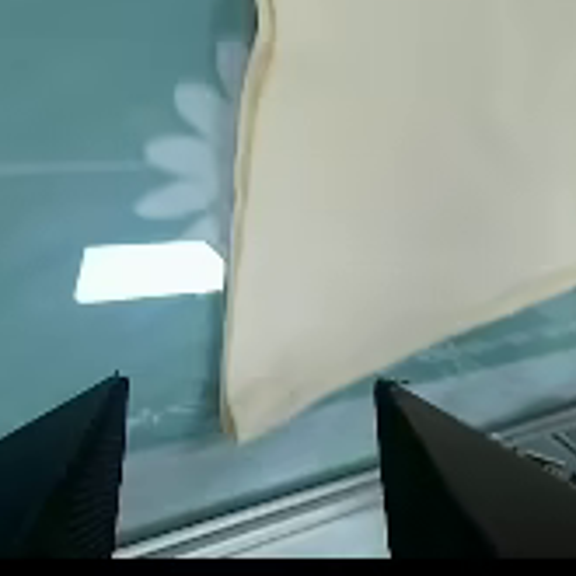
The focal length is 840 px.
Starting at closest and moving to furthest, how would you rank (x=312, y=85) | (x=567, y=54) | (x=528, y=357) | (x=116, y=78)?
(x=116, y=78) < (x=312, y=85) < (x=567, y=54) < (x=528, y=357)

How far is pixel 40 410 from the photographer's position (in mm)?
293

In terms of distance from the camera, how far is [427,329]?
0.405m

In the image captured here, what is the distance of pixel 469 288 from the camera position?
1.338ft

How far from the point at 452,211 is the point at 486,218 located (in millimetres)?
26

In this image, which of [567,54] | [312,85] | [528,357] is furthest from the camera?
[528,357]

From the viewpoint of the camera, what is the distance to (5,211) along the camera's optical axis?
0.246 metres

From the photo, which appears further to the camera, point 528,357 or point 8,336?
point 528,357

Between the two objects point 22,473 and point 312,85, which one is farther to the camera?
point 312,85

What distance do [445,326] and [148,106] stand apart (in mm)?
210

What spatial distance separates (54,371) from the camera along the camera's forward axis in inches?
11.27

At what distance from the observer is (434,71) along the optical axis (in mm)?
320

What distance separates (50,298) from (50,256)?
0.016m

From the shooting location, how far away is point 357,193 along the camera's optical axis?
329mm

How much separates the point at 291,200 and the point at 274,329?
0.059 meters

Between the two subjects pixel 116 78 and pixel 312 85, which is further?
pixel 312 85

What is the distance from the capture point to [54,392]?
291 millimetres

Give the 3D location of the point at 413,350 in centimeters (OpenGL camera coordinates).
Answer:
(6.1, -3.0, -40.9)

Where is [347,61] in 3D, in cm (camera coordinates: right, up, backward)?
(2.1, 7.9, -29.2)

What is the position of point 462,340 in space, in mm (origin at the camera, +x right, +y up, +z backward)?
(89, -27, -429)

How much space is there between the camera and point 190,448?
1.151 feet

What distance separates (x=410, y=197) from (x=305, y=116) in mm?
73

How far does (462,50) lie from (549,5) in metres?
0.047
